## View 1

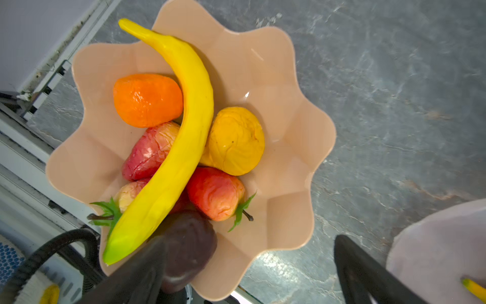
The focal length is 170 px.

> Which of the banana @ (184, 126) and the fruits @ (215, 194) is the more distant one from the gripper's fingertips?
the banana
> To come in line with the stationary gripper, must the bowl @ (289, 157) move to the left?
yes
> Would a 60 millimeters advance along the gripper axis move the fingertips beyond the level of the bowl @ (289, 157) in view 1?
no
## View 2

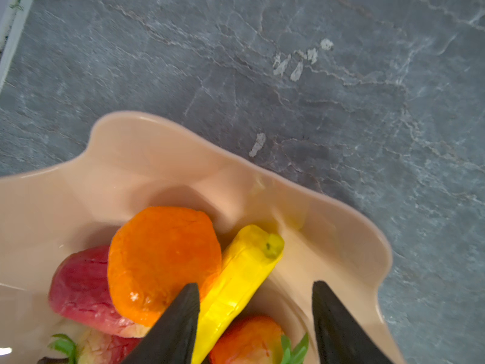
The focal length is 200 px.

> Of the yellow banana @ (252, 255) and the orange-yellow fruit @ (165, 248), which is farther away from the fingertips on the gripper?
the orange-yellow fruit
